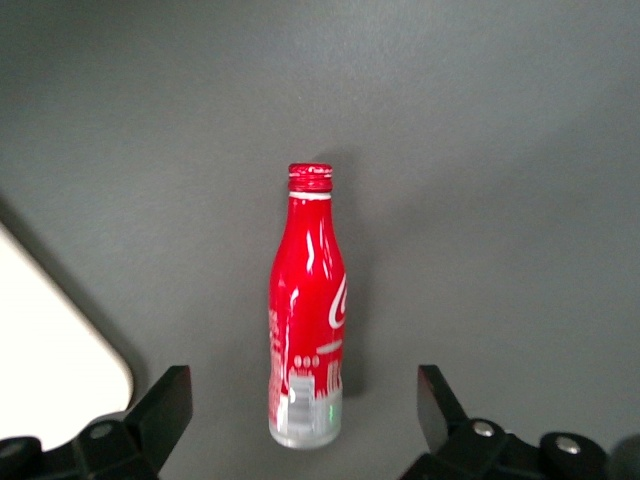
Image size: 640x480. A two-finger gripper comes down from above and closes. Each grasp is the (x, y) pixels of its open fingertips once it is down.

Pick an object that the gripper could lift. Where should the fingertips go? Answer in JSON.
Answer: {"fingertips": [[254, 301], [361, 302]]}

